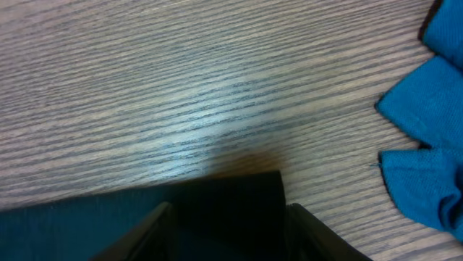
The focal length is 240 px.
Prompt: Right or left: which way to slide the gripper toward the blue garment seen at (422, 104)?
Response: right

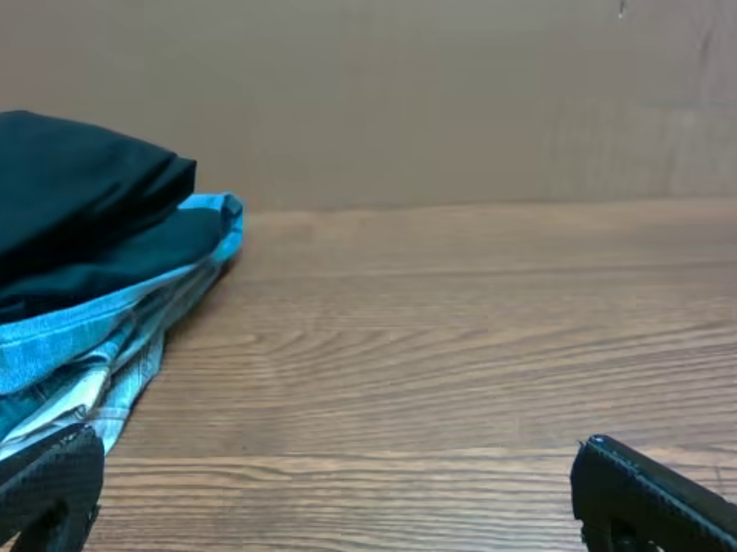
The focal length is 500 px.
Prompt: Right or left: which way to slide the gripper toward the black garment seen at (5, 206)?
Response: left

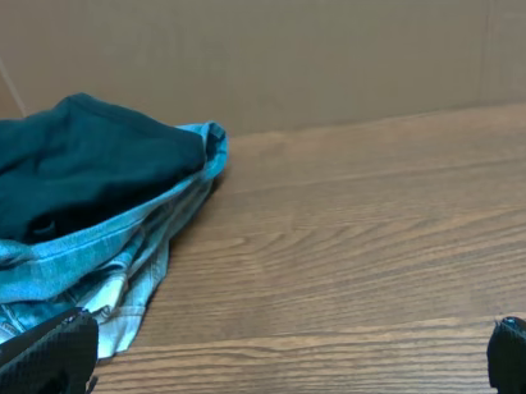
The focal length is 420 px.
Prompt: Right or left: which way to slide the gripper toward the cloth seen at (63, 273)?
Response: left

